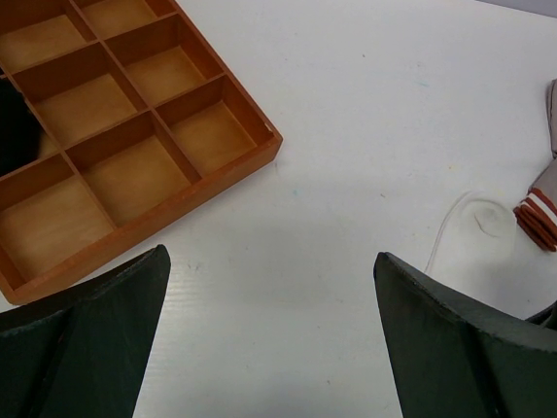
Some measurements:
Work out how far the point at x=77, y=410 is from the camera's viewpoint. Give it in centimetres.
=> 8.6 cm
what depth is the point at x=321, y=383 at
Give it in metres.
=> 0.351 m
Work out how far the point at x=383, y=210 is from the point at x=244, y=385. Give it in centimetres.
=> 23.3 cm
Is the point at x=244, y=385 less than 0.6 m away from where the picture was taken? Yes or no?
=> yes
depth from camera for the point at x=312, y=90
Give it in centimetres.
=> 45.5 cm
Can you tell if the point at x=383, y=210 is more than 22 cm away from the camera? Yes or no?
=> yes
